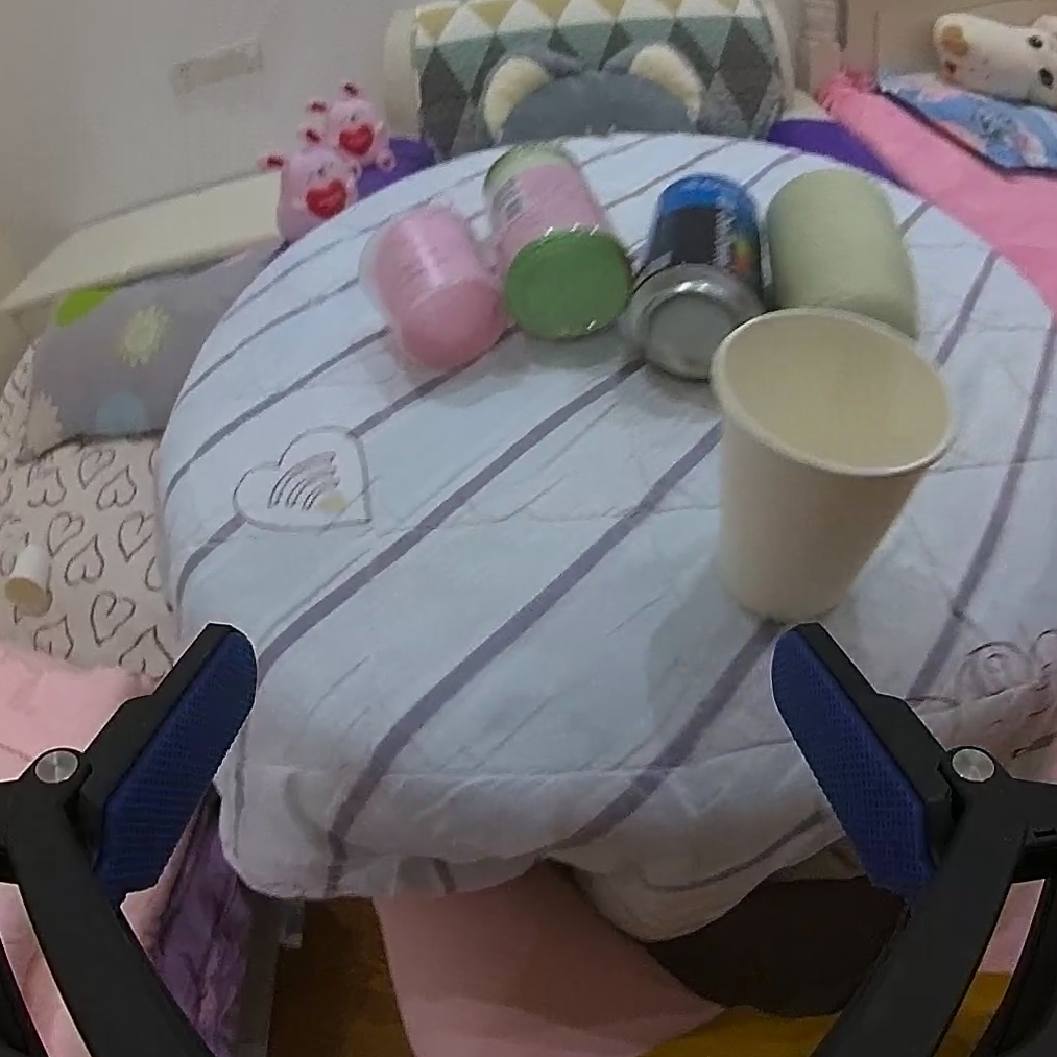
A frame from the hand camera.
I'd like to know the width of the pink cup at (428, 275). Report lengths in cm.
roughly 5.5 cm

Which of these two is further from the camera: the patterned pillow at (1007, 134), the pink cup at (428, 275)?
Probably the patterned pillow.

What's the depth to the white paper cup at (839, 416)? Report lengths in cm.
The depth is 18.9 cm.

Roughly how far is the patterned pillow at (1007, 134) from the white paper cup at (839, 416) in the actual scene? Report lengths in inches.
It's about 41.4 in.

